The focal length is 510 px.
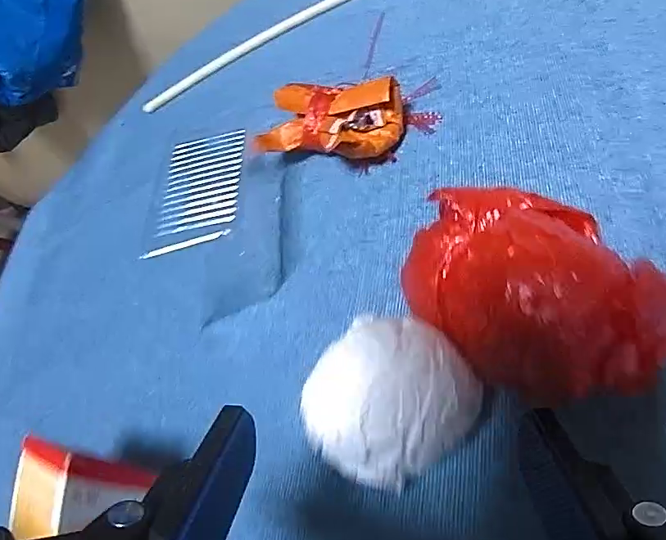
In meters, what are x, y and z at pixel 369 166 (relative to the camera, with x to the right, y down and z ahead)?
(0.016, -0.048, 0.229)

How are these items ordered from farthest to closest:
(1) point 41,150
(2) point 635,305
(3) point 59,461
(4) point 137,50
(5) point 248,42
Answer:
(1) point 41,150, (4) point 137,50, (5) point 248,42, (3) point 59,461, (2) point 635,305

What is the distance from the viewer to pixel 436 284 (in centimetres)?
13.7

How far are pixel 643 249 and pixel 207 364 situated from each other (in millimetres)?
177

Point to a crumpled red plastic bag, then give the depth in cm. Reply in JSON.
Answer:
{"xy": [530, 293], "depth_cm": 11.3}

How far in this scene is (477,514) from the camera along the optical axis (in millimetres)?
130

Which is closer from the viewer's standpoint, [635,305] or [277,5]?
[635,305]

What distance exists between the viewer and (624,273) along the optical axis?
0.349 feet

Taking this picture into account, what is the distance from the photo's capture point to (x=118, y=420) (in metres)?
0.217

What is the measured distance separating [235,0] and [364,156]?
556mm

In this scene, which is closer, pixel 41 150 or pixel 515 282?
pixel 515 282

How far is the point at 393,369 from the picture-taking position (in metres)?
0.117

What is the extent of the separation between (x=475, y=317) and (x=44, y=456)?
148mm

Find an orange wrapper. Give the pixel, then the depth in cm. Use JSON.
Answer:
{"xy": [342, 117], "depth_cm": 22.4}

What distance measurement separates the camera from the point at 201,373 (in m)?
0.208

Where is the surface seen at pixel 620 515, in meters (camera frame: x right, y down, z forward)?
(0.048, 0.042, 0.068)

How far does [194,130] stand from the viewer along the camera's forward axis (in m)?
0.330

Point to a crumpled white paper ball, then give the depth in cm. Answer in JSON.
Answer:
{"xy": [391, 399], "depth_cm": 11.5}

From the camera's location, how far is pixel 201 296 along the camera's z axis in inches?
9.18

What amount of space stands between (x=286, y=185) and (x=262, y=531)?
16.1 centimetres

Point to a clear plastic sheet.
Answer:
(219, 203)
